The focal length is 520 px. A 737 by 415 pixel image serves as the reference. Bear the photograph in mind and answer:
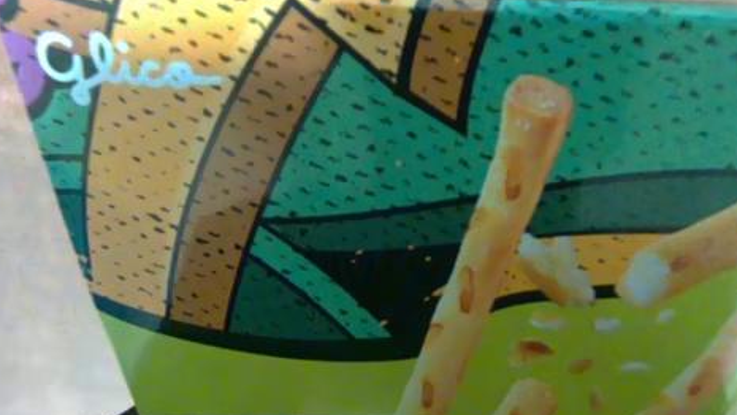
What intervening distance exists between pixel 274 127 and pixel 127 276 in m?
0.025

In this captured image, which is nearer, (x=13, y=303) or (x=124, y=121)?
(x=124, y=121)

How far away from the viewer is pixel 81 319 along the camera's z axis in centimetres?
21.4

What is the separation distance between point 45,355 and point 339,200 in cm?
22.9

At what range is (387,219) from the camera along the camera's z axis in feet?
0.159

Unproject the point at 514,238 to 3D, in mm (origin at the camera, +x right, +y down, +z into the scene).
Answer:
(14, 3, 47)

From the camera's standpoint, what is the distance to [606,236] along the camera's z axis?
0.046m

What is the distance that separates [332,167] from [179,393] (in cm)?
3.5

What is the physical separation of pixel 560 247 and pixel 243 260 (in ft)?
0.102

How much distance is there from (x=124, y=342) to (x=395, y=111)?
42 mm

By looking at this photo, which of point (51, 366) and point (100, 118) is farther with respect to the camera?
point (51, 366)

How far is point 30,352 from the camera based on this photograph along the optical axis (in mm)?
225

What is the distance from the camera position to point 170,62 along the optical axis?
4.6cm

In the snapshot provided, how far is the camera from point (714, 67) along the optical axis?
0.130 feet

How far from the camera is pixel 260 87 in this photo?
46 millimetres

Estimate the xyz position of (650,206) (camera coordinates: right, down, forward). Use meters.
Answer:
(0.025, 0.000, 0.044)

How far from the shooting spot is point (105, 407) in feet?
0.749

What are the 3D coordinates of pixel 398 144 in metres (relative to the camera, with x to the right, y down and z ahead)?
(0.003, -0.006, 0.046)

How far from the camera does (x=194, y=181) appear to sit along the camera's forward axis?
0.051 meters

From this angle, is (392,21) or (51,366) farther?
(51,366)

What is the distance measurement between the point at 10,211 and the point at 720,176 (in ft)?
0.756
